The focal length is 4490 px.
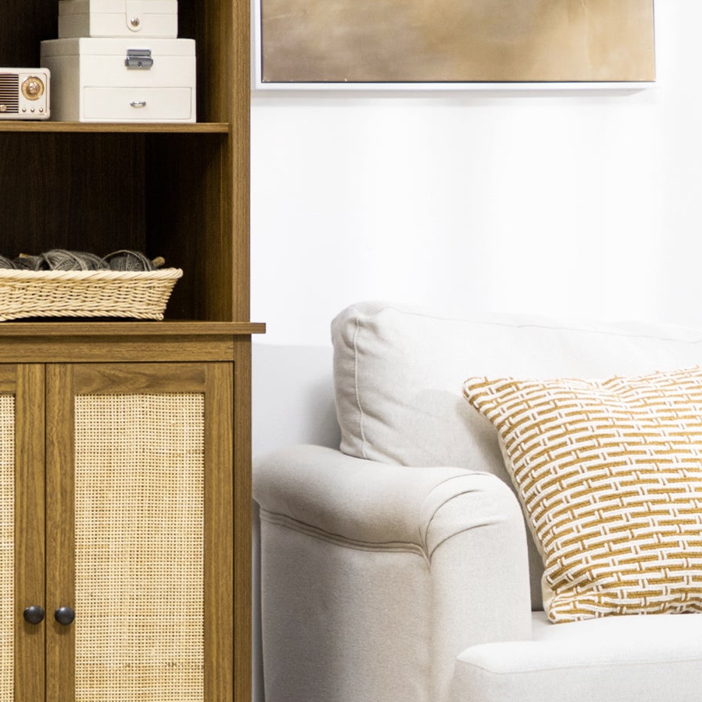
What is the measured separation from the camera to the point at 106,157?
720cm

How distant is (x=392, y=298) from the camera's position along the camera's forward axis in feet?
24.9

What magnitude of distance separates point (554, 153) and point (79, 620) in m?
1.71

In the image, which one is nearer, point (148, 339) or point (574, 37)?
point (148, 339)

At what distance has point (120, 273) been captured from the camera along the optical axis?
654 cm

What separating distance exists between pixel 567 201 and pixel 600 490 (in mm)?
1276

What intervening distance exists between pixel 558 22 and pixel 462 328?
2.67 feet

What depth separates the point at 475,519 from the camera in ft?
20.1

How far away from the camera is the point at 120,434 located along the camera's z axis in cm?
641

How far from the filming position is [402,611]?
251 inches

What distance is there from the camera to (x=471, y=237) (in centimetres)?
765

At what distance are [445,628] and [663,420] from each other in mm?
734

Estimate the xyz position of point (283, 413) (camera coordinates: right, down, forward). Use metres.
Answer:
(-0.11, 0.10, 7.44)

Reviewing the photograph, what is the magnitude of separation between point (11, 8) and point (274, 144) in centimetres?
61

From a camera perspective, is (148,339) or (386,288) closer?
(148,339)

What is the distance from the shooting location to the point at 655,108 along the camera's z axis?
788 cm

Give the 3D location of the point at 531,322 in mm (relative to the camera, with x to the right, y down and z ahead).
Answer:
(291, -46, 7252)

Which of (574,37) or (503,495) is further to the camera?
(574,37)

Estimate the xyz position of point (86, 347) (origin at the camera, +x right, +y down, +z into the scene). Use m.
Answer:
(-0.38, 0.00, 6.37)

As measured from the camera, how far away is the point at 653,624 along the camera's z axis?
6299 millimetres

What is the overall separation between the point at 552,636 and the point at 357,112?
1.55 m
